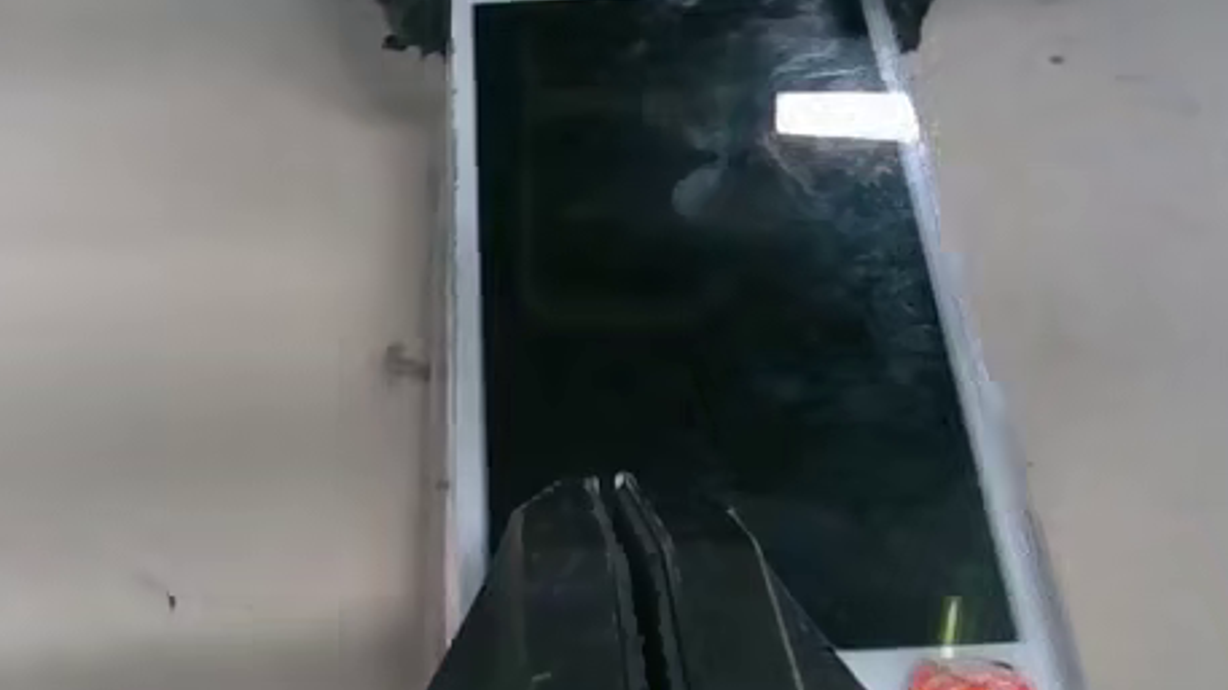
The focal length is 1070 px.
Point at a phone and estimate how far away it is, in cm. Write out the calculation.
Position in the image: (705, 293)
Edges: (443, 370), (981, 363)
Apparent size = sqrt((981 - 443)^2 + (370 - 363)^2) = 538 px
Real size ≈ 5.6 cm
Distance from the camera = focal length * real size / apparent size = 1070 * 5.6 / 538 = 11.1 cm
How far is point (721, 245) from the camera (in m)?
0.115
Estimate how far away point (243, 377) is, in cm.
12.2
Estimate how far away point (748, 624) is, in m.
0.072
